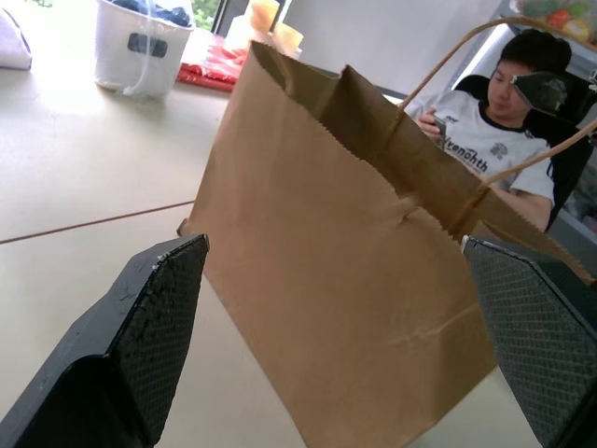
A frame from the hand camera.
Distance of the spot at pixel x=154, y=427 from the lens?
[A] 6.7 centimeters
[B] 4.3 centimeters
A
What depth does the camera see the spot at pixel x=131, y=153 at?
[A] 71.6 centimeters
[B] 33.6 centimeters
B
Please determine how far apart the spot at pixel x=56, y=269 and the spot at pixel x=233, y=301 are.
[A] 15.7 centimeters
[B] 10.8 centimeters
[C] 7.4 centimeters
B
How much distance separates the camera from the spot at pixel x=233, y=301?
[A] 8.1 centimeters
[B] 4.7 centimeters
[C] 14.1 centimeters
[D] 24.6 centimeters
D
